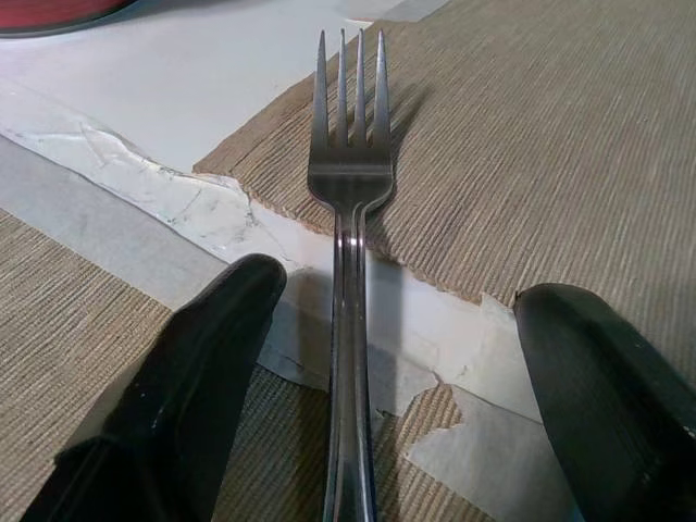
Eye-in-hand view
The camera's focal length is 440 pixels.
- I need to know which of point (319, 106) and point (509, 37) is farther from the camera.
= point (509, 37)
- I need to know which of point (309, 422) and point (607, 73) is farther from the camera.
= point (607, 73)
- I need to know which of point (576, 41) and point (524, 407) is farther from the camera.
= point (576, 41)
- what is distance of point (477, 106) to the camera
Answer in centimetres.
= 16.0
